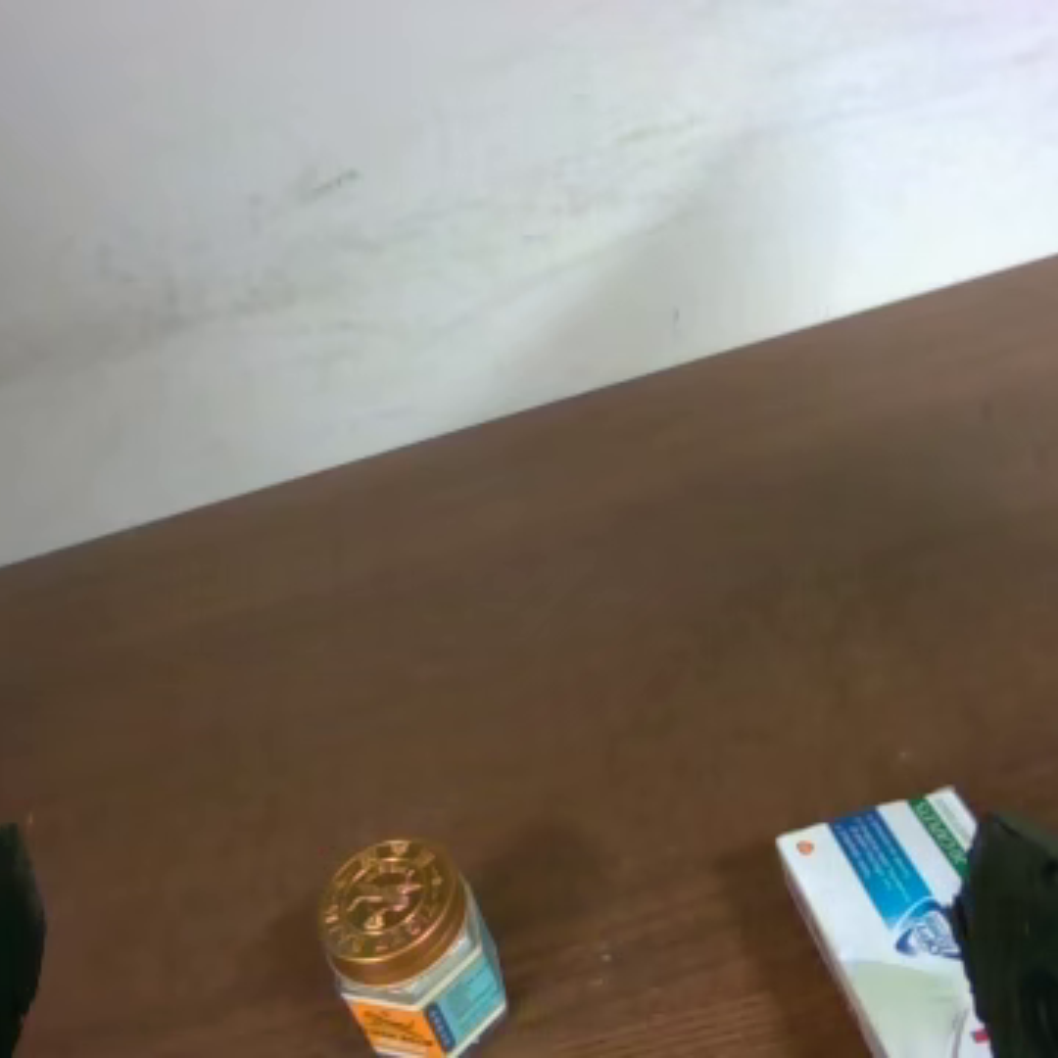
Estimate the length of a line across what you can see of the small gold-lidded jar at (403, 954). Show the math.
Real size: about 3.9 cm
Edges: (339, 981), (483, 922)
Apparent size = sqrt((483 - 339)^2 + (981 - 922)^2) = 156 px
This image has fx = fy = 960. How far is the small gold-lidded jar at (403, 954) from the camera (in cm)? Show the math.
Depth = focal length * real size / apparent size = 960 * 3.9 / 156 = 24.0 cm
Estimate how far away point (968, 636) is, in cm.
34.5
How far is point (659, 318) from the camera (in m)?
0.609
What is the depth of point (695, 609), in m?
0.402
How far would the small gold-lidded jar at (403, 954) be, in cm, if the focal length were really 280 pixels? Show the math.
Depth = focal length * real size / apparent size = 280 * 3.9 / 156 = 7.0 cm
